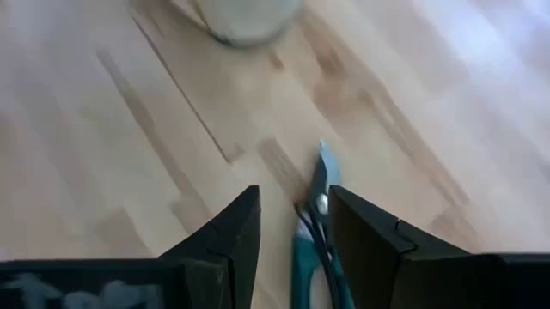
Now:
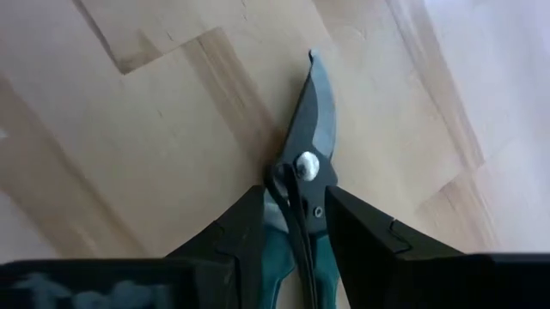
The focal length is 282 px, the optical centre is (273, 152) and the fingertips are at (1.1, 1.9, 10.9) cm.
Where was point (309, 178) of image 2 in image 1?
[325, 210]
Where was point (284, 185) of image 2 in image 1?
[308, 215]
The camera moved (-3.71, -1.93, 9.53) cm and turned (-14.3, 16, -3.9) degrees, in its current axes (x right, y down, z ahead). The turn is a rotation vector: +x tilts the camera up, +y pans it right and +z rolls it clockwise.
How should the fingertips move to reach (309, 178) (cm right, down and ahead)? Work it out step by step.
In image 1: (325, 210)
Lens distortion: small
Without the rotation = (325, 210) rotated by (14.3, -16, 3.9) degrees = (243, 139)
Shift in x = 243 - 309 = -66 px
Pixels from centre = 243 - 273 = -30 px
Depth = (focal length × move right - pixels from centre × move ahead) / shift = (282 × (-3.71) - (-30) × 9.53) / (-66) = (-1046.22 - (-285.9)) / (-66) = -760.32 / (-66) = 11.5 cm
Right of the camera = (x - centre x) × depth / focal length = (309 - 273) × 11.5 / 282 = 1.5 cm
Down from the camera = (y - centre y) × depth / focal length = (178 - 152) × 11.5 / 282 = 1.1 cm
Offset = (right, down, depth) - fingertips = (1.5, 1.1, 11.5) - (1.1, 1.9, 10.9) = (0.4, -0.8, 0.6) cm
Between the fingers? maybe
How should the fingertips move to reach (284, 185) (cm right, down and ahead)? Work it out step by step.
In image 1: (308, 215)
Lens distortion: small
Without the rotation = (308, 215) rotated by (14.3, -16, 3.9) degrees = (227, 143)
Shift in x = 227 - 284 = -57 px
Pixels from centre = 227 - 273 = -46 px
Depth = (focal length × move right - pixels from centre × move ahead) / shift = (282 × (-3.71) - (-46) × 9.53) / (-57) = (-1046.22 - (-438.38)) / (-57) = -607.84 / (-57) = 10.7 cm
Right of the camera = (x - centre x) × depth / focal length = (284 - 273) × 10.7 / 282 = 0.4 cm
Down from the camera = (y - centre y) × depth / focal length = (185 - 152) × 10.7 / 282 = 1.3 cm
Offset = (right, down, depth) - fingertips = (0.4, 1.3, 10.7) - (1.1, 1.9, 10.9) = (-0.7, -0.6, -0.2) cm
Between the fingers? yes
